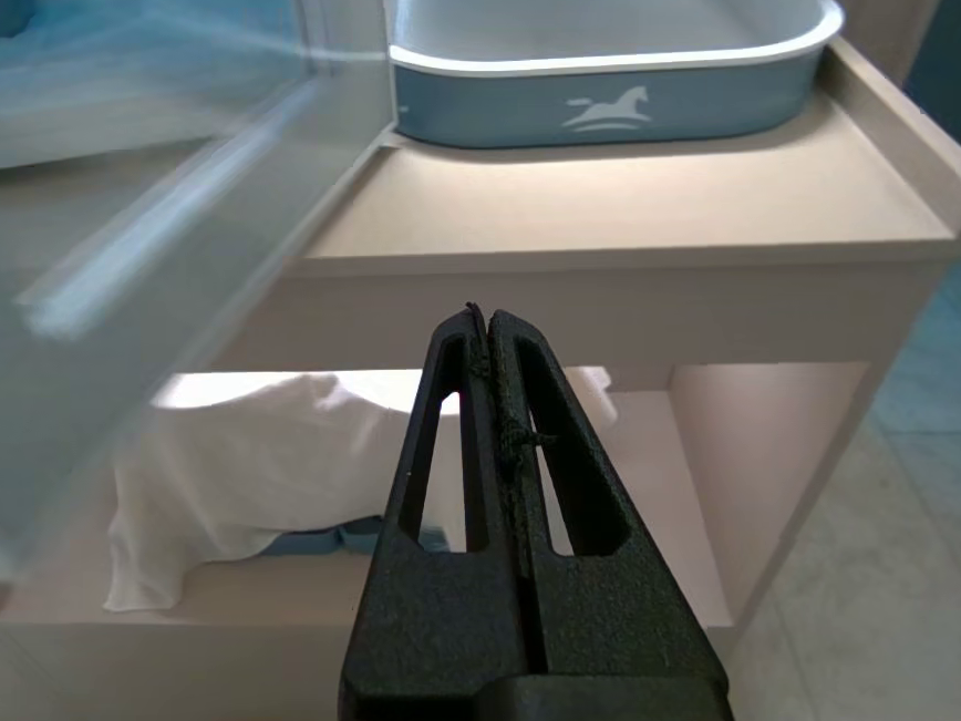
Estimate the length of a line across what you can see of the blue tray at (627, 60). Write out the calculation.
Physical size: about 29.4 cm
Edges: (390, 60), (819, 60)
Size in the image = 819 - 390 = 429 px
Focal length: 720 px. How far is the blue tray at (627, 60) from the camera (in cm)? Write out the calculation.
Distance = focal length * physical size / size in the image = 720 * 29.4 / 429 = 49.3 cm
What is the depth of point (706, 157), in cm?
48.3
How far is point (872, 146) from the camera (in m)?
0.482
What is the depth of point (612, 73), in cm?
46.9
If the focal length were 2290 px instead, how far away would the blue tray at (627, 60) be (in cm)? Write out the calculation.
Distance = focal length * physical size / size in the image = 2290 * 29.4 / 429 = 156.9 cm
